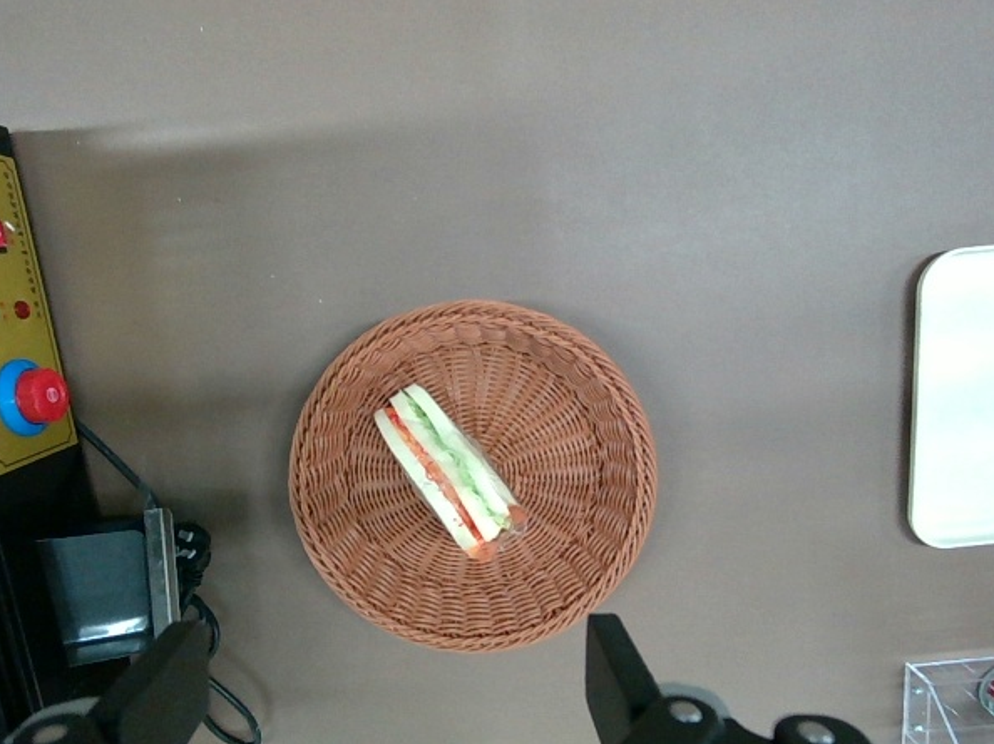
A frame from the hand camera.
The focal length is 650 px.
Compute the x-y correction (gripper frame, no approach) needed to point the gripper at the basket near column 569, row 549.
0.087 m right; 0.139 m down

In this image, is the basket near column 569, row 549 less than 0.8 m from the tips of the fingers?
Yes

